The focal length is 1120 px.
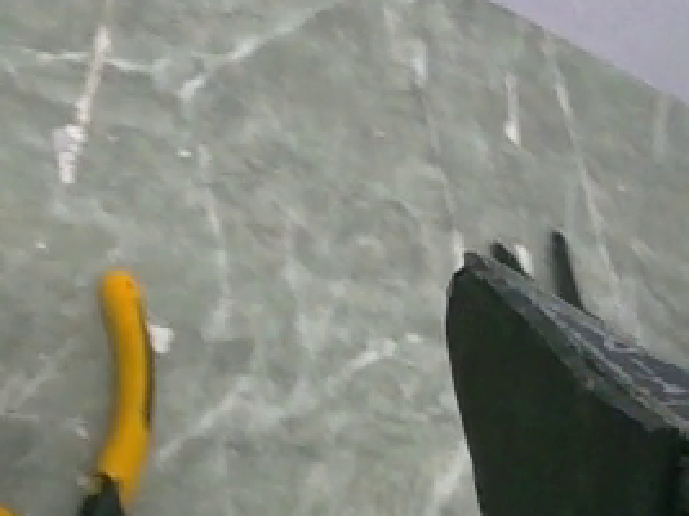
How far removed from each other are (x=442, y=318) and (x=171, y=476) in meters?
0.156

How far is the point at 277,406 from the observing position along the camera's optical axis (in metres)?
0.415

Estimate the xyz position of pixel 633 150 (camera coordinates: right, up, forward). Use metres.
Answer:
(0.155, 0.060, 0.636)

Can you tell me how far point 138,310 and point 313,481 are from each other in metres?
0.090

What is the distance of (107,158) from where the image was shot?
417 millimetres

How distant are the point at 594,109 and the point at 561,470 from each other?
1.786ft

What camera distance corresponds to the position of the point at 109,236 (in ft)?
1.318

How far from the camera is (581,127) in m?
0.618

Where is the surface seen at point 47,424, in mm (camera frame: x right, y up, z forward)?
(-96, -54, 356)

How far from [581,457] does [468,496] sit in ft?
1.156

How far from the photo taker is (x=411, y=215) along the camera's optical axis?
504 mm

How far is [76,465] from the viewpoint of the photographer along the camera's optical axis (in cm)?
35.6

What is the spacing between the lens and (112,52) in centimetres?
44.2

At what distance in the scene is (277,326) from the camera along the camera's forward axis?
431 millimetres

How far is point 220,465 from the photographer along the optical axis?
1.275ft

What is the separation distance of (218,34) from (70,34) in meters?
0.075

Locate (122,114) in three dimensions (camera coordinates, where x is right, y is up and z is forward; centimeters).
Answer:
(-8.8, 5.6, 43.2)
